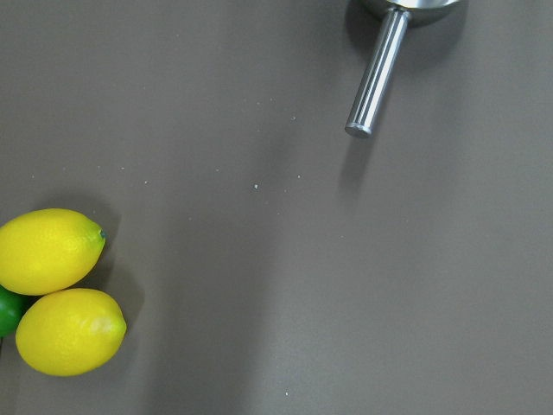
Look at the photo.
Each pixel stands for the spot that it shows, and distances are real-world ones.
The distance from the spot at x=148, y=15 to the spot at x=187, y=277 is 9 in.
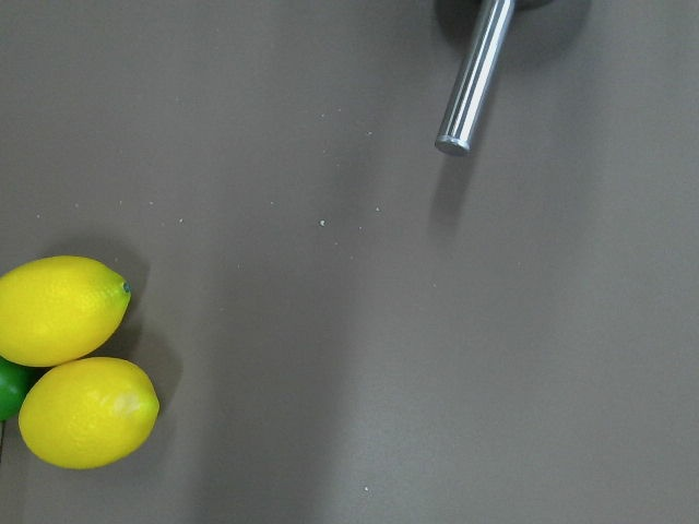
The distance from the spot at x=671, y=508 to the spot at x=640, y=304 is 5 in.
